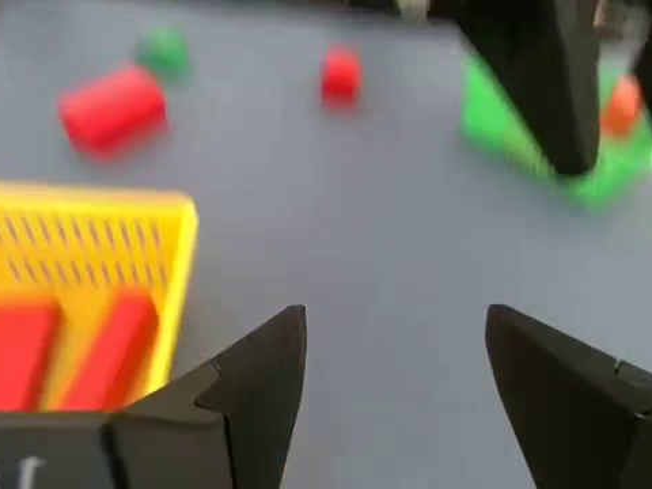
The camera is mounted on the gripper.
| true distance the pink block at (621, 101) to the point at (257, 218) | 29.2 cm |
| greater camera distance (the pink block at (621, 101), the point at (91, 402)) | the pink block at (621, 101) |
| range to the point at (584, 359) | 7.0 cm |
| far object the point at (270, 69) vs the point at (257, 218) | the point at (270, 69) |
